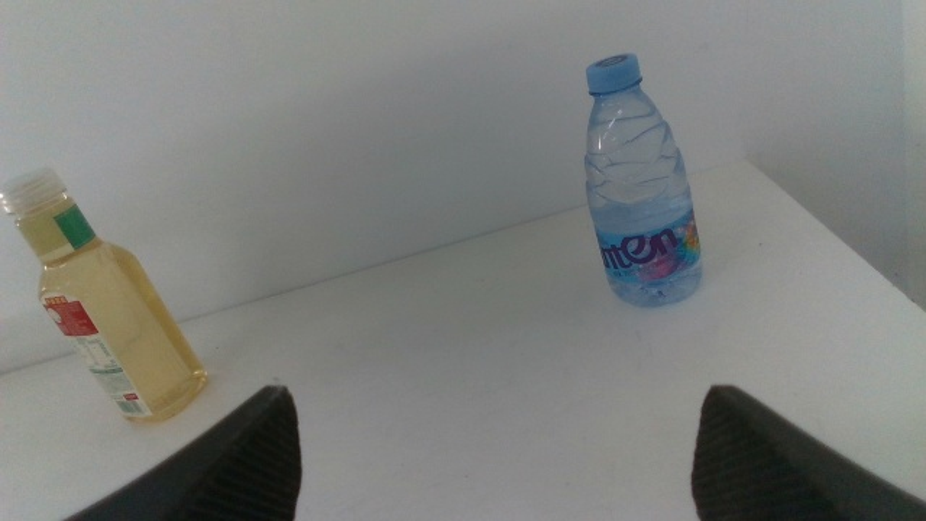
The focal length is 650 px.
Is the gripper going to be short of the bottle at (97, 295) even after moving 20 cm in the direction it points? -> yep
